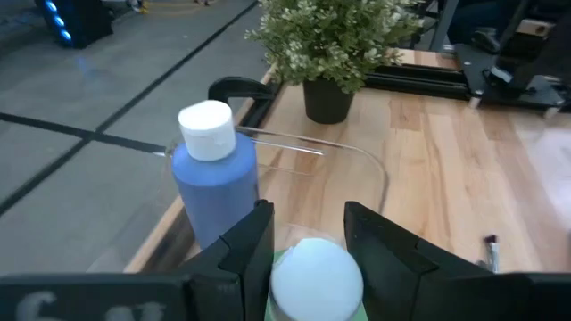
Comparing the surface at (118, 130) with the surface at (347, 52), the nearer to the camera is the surface at (347, 52).
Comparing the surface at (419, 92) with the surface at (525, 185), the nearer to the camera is the surface at (525, 185).
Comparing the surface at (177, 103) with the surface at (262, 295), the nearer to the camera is the surface at (262, 295).
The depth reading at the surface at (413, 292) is 6.1 centimetres.
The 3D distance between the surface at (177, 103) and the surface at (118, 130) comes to 40.5 centimetres.
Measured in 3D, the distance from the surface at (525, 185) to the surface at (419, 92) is 20.9 centimetres.
